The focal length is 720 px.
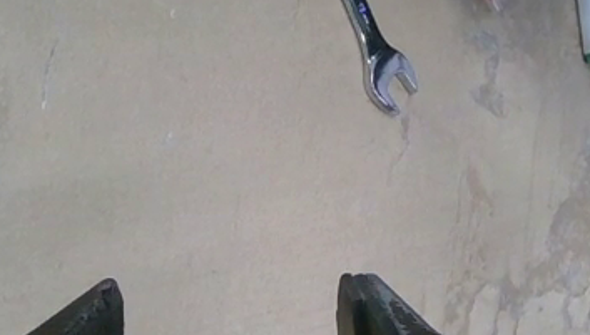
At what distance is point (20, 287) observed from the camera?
0.27m

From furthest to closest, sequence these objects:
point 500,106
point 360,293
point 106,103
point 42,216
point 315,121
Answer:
point 500,106, point 315,121, point 106,103, point 42,216, point 360,293

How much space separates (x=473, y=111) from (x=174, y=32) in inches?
8.18

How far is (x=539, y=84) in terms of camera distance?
0.49m

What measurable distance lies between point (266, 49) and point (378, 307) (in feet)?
0.83

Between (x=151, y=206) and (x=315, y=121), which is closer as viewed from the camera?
(x=151, y=206)

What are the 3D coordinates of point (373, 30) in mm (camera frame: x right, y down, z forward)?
(43, -75, 398)

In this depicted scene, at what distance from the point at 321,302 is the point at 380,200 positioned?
68 millimetres

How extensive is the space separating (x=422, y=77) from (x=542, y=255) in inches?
5.82

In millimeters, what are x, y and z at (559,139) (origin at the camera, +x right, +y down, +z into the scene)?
(183, -19, 501)

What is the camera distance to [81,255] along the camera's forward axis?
0.29 metres

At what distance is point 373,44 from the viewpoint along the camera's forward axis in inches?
15.64

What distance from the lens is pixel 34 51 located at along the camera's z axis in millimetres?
285

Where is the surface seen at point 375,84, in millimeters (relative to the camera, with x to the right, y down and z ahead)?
(44, -45, 395)

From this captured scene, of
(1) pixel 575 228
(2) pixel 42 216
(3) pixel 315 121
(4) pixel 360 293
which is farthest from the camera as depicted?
(1) pixel 575 228

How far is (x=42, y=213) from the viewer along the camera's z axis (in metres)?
0.28

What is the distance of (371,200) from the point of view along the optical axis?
386 millimetres

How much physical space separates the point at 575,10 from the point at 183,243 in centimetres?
37.4

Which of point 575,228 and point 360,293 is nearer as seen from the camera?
point 360,293

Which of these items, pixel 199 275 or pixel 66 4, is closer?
pixel 66 4

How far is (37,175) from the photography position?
0.28 meters

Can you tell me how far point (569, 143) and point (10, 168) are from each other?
1.256ft

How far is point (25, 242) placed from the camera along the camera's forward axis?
273 millimetres
